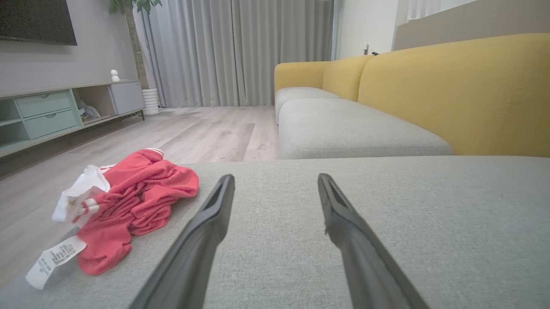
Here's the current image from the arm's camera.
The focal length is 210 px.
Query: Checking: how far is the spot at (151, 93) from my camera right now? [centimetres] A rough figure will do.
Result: I'd estimate 289 cm.
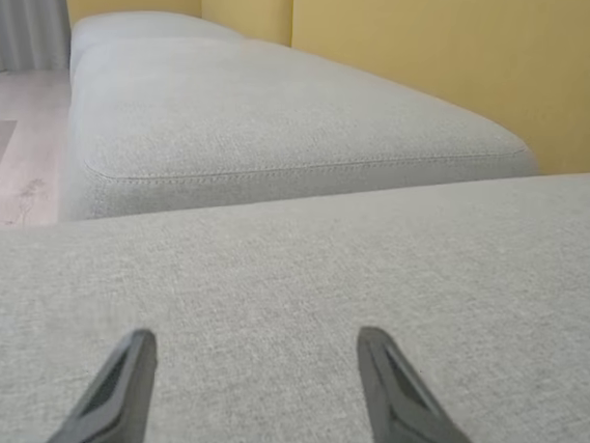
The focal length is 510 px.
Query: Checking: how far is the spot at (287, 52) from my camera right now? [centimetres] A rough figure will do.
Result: I'd estimate 116 cm.
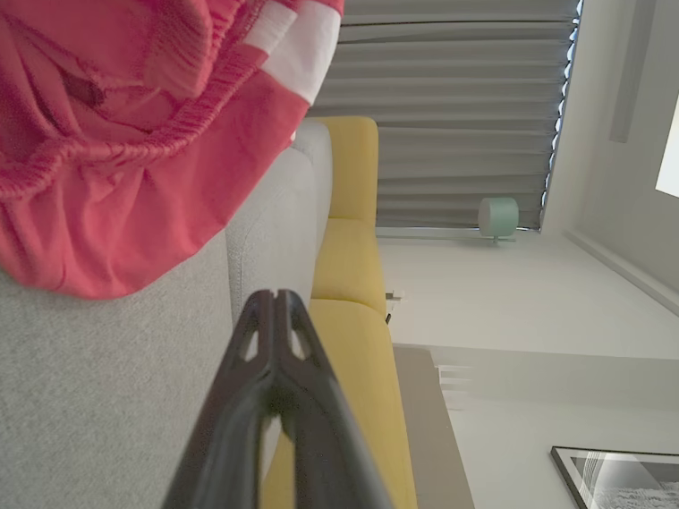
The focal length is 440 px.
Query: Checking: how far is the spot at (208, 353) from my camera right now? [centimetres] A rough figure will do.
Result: I'd estimate 34 cm.
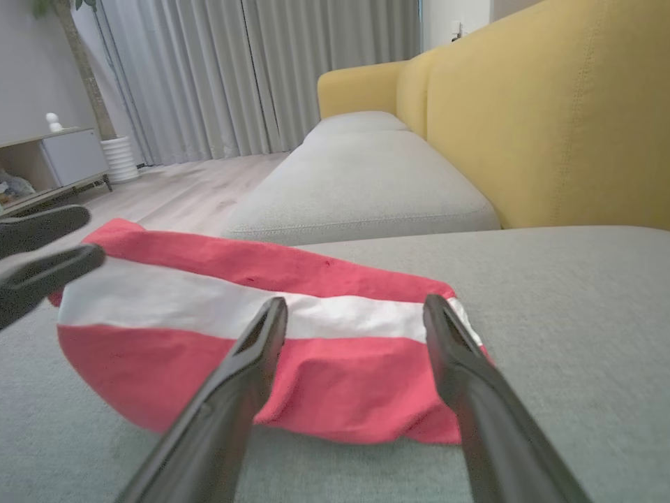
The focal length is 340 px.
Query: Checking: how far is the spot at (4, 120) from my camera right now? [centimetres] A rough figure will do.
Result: I'd estimate 240 cm.
